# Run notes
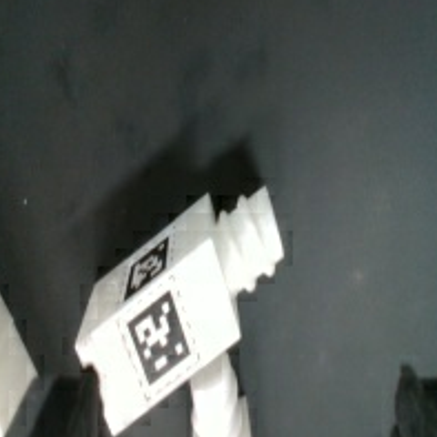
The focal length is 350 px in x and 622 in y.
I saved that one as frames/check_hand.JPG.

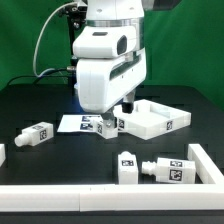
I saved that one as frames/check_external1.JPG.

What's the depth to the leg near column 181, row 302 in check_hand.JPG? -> 15 cm
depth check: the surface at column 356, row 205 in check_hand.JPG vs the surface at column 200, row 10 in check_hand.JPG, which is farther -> the surface at column 356, row 205 in check_hand.JPG
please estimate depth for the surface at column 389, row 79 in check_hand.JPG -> 16 cm
